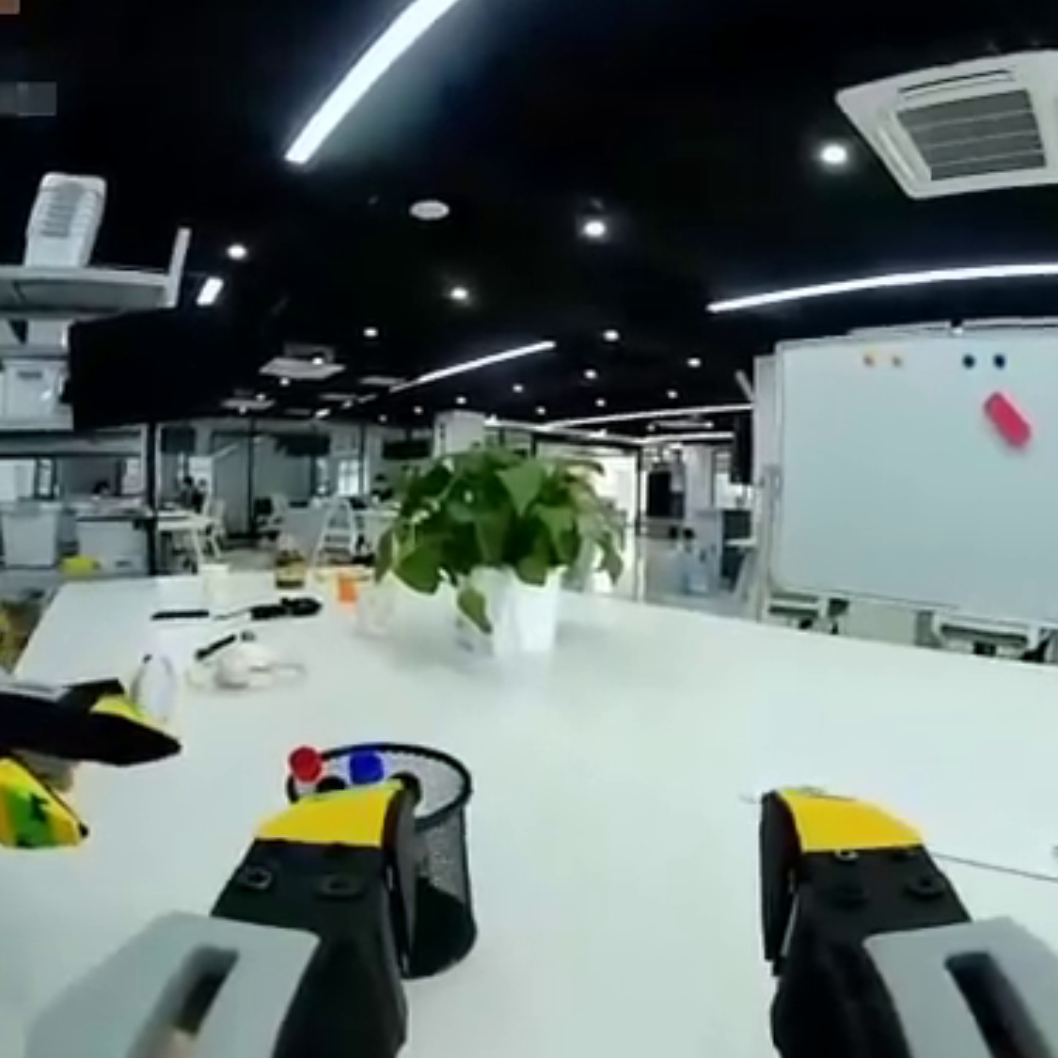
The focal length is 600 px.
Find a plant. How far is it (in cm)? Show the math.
Position in the image: (489, 506)
Edge pixels: (396, 574), (593, 490)
Apparent size = sqrt((593 - 396)^2 + (574 - 490)^2) = 214 px
Real size ≈ 29.7 cm
Depth = focal length * real size / apparent size = 600 * 29.7 / 214 = 83.3 cm
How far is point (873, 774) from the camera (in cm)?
44.4
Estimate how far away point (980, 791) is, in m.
0.378
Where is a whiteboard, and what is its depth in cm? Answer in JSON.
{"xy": [909, 503], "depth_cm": 112.4}
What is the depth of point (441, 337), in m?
5.207
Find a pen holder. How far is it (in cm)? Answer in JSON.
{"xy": [441, 892], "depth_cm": 23.7}
